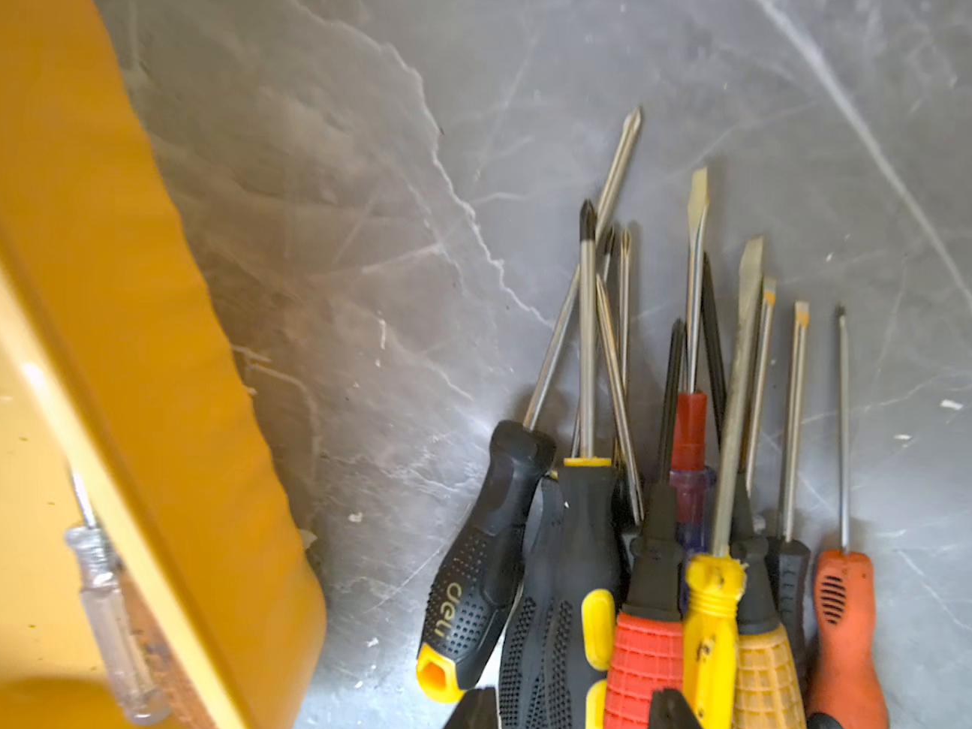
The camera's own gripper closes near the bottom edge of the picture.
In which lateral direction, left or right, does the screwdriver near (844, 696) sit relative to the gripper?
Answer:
right
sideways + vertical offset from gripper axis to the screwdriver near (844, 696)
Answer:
right: 8.8 cm, then down: 5.0 cm
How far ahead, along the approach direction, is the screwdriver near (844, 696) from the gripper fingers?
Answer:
4.2 cm
